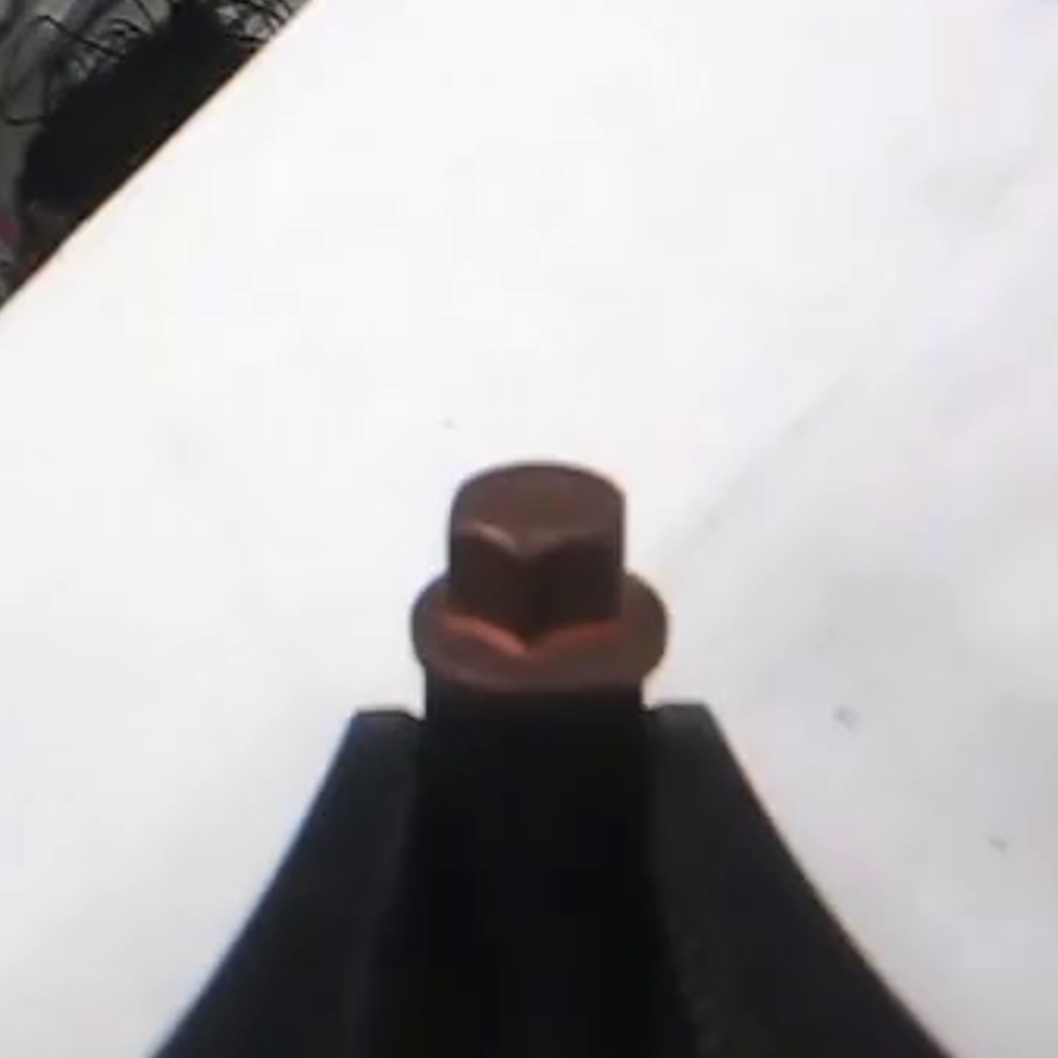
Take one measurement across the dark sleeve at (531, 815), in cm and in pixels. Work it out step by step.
Actual size ~ 1.5 cm
Endpoints: (418, 814), (646, 817)
Size in the image = sqrt((646 - 418)**2 + (817 - 814)**2) = 228 px
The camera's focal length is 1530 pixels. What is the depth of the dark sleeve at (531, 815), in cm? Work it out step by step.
Depth = focal length * actual size / size in the image = 1530 * 1.5 / 228 = 10.1 cm
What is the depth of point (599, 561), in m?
0.102
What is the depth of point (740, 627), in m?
0.376
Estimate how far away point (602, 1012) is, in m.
0.105
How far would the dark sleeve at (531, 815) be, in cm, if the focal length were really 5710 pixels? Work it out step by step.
Depth = focal length * actual size / size in the image = 5710 * 1.5 / 228 = 37.6 cm
